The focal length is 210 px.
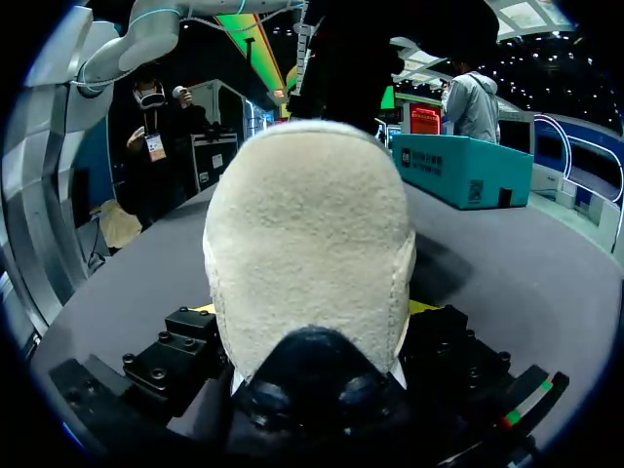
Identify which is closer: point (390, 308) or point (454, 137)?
point (390, 308)

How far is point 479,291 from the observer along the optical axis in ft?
0.456

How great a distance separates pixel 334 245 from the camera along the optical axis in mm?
56

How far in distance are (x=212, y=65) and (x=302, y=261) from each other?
20.193 feet

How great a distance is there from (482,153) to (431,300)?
1.064 feet

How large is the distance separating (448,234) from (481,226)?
85 mm

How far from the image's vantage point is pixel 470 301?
0.131 metres

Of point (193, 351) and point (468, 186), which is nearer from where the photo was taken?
point (193, 351)

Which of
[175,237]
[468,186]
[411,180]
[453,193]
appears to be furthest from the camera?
[411,180]

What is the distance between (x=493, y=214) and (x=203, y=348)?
466mm

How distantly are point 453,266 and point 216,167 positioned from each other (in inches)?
94.41

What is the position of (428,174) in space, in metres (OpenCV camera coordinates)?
(0.266, -0.119, 0.430)

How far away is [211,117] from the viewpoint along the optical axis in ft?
13.204

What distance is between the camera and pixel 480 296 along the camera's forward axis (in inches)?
5.21

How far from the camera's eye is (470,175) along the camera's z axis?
0.297 m

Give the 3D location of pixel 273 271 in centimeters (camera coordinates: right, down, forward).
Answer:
(-1.2, 1.3, 5.5)

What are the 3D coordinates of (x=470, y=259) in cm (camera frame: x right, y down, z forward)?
(17.5, 4.0, 18.5)

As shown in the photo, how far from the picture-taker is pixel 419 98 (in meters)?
5.506

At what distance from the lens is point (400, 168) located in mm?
584

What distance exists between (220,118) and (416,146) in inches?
198.94

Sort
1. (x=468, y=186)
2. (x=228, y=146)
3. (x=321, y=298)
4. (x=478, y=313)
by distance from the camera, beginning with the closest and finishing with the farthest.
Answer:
(x=321, y=298) → (x=478, y=313) → (x=468, y=186) → (x=228, y=146)

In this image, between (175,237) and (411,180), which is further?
(411,180)

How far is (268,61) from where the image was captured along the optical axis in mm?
4626
